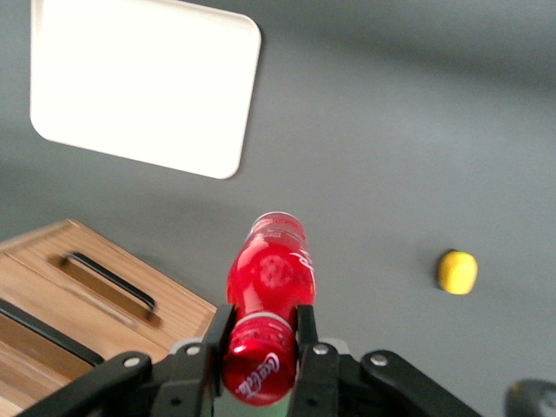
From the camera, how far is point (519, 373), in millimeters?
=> 656 millimeters
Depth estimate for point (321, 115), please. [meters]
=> 0.560 meters
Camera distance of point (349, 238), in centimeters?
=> 61.0 centimeters
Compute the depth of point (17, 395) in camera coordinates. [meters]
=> 0.344 meters
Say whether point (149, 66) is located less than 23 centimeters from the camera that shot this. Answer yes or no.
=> No
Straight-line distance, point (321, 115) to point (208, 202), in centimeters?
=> 25.4 centimeters
